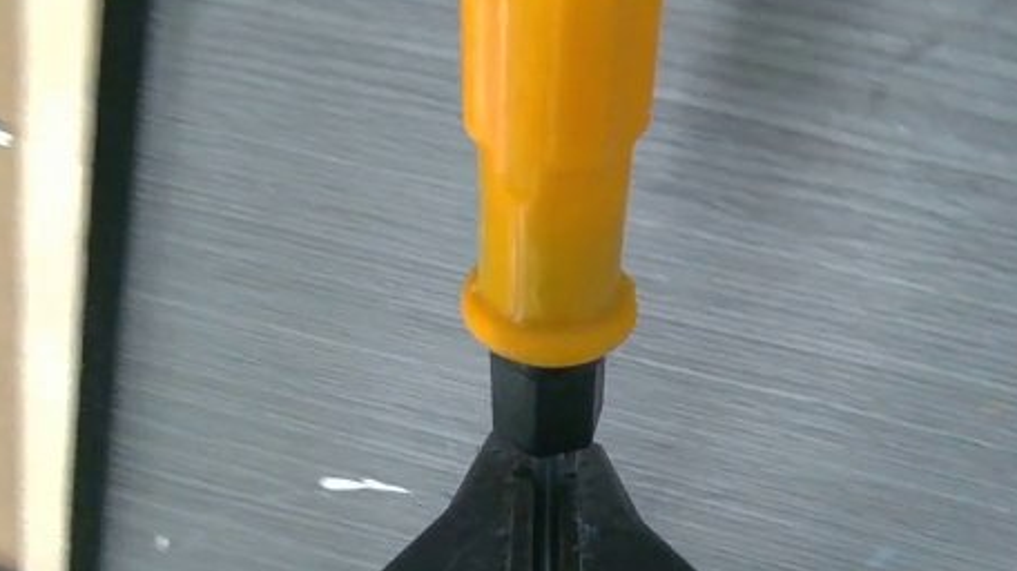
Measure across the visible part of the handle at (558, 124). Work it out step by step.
Physical size: about 1.6 cm
Edge pixels: (465, 124), (647, 124)
Size in the image = 647 - 465 = 182 px
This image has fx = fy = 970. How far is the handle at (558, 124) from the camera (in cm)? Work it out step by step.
Distance = focal length * physical size / size in the image = 970 * 1.6 / 182 = 8.5 cm
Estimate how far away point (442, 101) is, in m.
0.20
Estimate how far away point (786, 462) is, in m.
0.23
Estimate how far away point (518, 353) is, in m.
0.10
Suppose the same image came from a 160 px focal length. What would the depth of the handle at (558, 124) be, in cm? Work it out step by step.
Distance = focal length * physical size / size in the image = 160 * 1.6 / 182 = 1.4 cm
